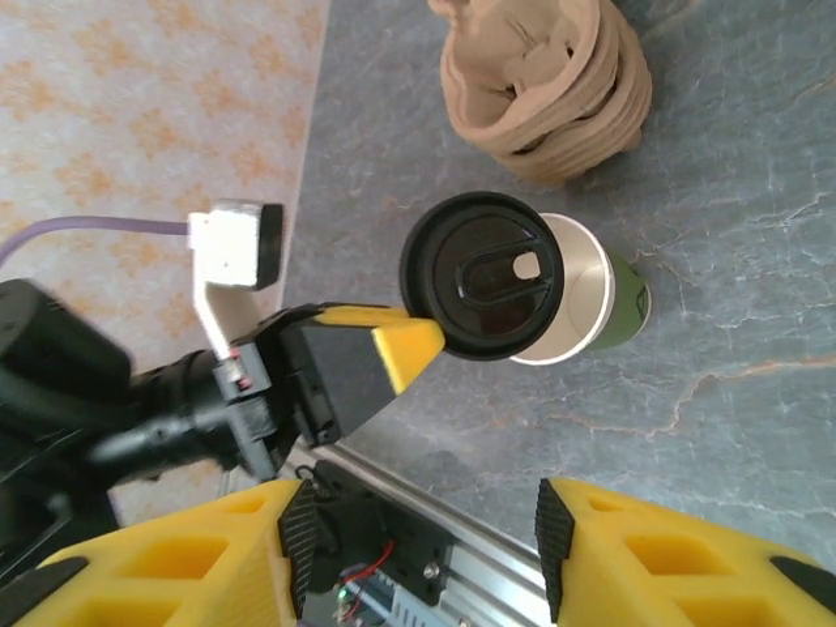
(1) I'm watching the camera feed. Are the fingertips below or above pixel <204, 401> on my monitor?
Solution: Below
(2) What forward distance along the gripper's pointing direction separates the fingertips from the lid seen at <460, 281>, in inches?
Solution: 6.6
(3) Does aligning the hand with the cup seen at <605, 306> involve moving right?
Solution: Yes
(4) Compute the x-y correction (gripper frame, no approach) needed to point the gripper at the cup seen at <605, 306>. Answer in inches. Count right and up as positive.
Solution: [3.7, -1.6]
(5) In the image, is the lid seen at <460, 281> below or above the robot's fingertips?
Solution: Above
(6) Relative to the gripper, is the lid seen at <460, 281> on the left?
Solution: No
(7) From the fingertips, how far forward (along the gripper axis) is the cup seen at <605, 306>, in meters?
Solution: 0.167
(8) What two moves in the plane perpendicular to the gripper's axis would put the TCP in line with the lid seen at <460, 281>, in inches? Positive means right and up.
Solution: [0.7, -1.1]
